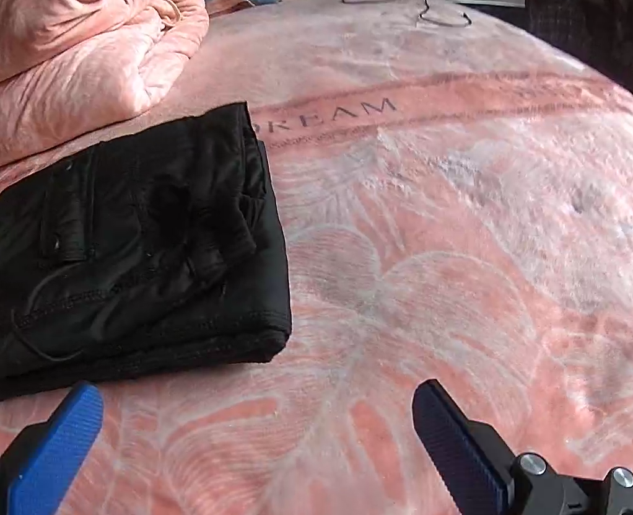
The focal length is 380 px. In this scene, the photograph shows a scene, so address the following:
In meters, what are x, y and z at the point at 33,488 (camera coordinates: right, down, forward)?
(-0.061, 0.051, 0.055)

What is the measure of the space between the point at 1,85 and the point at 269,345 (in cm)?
73.0

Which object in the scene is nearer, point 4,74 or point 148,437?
point 148,437

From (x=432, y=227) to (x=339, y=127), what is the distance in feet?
0.596

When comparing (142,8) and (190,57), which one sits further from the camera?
(190,57)

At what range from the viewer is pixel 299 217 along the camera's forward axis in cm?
32.1

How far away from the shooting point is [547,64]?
1.774 ft

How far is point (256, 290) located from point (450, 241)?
0.157m

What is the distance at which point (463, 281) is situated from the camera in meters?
0.255

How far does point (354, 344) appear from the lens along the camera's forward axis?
0.773 ft

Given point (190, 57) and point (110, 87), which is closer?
point (110, 87)

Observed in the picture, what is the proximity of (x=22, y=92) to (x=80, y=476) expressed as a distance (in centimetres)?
64.9

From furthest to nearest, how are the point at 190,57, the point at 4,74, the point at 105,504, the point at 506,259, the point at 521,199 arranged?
the point at 190,57
the point at 4,74
the point at 521,199
the point at 506,259
the point at 105,504

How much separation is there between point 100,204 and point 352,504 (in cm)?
25.5

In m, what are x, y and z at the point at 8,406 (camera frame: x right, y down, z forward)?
(-0.248, 0.122, 0.216)

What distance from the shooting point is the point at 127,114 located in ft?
1.767

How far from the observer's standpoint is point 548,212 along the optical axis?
0.291 m

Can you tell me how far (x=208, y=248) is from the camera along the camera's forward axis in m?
0.204

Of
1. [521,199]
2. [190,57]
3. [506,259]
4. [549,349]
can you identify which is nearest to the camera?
[549,349]

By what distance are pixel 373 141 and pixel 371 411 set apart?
27.6 cm

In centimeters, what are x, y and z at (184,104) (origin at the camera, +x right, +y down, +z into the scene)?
(-20.4, -25.1, 55.2)

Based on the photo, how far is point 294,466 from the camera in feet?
0.612

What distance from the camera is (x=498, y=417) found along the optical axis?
189mm
